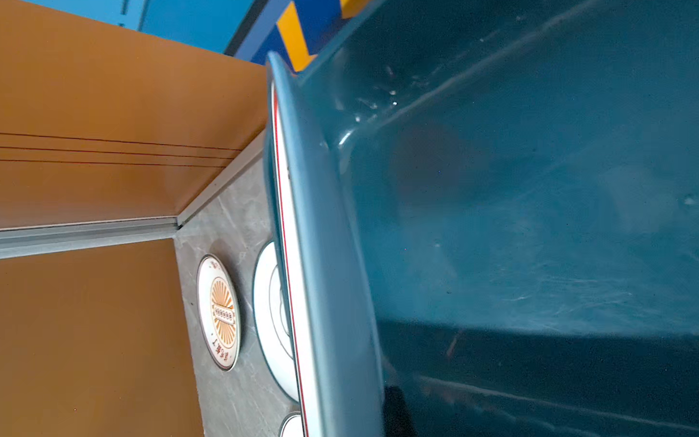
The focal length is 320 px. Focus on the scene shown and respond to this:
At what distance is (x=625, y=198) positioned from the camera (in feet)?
0.481

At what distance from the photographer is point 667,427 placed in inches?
5.52

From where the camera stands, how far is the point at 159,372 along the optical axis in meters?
0.732

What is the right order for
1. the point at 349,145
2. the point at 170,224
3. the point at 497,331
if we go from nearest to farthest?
the point at 497,331 < the point at 349,145 < the point at 170,224

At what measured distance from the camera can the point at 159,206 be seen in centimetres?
70.5

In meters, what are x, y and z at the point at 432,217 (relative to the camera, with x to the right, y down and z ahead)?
(0.059, -0.001, 0.226)

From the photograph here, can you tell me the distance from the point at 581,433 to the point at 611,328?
56 mm

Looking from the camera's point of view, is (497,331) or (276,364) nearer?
(497,331)

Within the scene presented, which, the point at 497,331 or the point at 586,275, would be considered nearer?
the point at 586,275

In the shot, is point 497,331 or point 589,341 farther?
point 497,331

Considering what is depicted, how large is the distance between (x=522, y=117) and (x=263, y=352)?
39.3 centimetres

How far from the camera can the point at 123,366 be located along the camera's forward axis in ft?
2.299

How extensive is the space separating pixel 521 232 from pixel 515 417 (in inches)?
4.18

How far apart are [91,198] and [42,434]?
41.3 centimetres

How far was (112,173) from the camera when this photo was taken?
507 millimetres

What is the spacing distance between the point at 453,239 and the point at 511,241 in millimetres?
38

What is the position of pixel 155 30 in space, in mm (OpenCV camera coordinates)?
(-152, -139, 267)

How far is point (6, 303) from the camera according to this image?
24.83 inches

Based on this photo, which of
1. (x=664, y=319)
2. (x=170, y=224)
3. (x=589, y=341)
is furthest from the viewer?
(x=170, y=224)

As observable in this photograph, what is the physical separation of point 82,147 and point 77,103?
10.3cm

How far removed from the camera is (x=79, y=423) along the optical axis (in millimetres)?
649

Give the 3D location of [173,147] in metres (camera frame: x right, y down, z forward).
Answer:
(-0.241, -0.092, 0.467)

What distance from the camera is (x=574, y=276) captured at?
0.166 m
